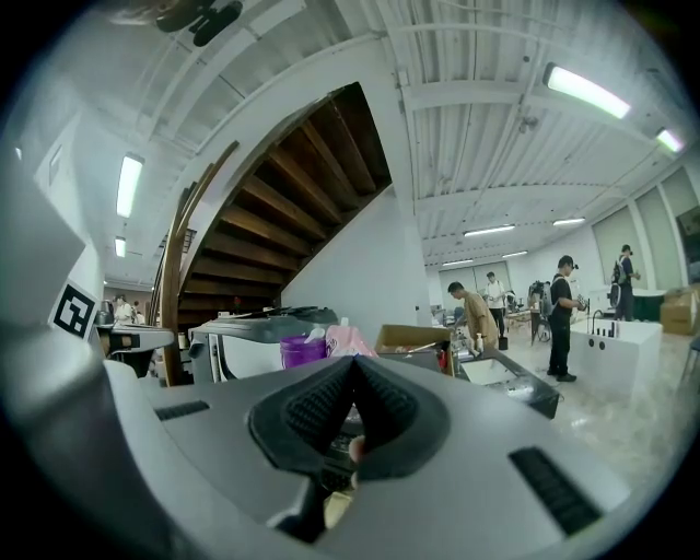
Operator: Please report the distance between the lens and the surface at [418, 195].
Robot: 228 cm
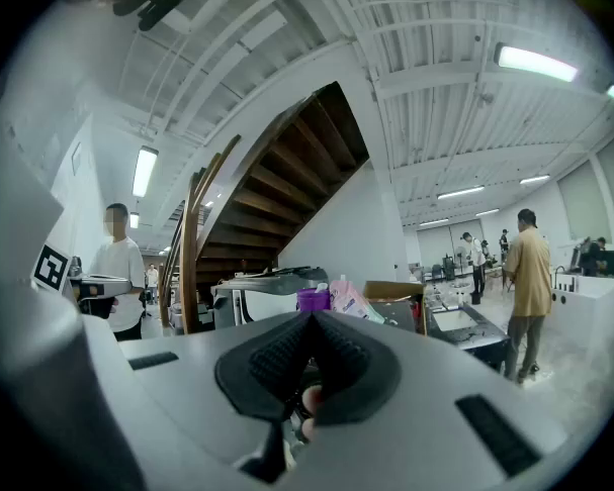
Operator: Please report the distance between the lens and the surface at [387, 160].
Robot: 170 cm
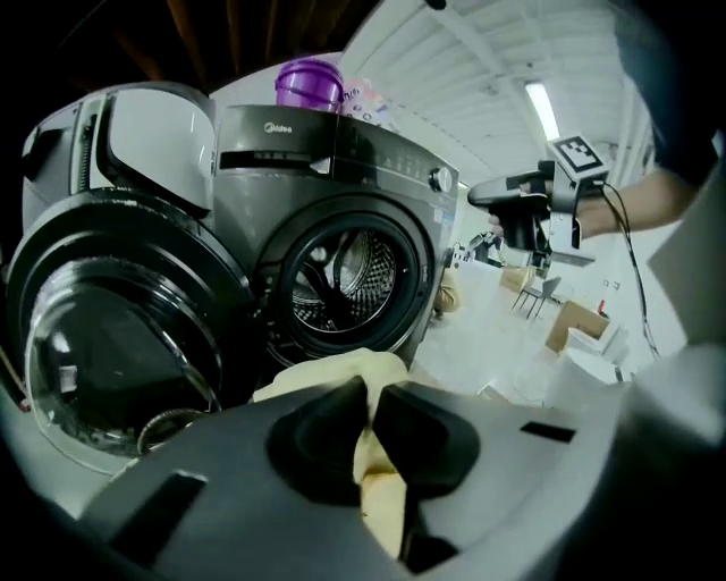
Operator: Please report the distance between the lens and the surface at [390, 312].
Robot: 55 cm
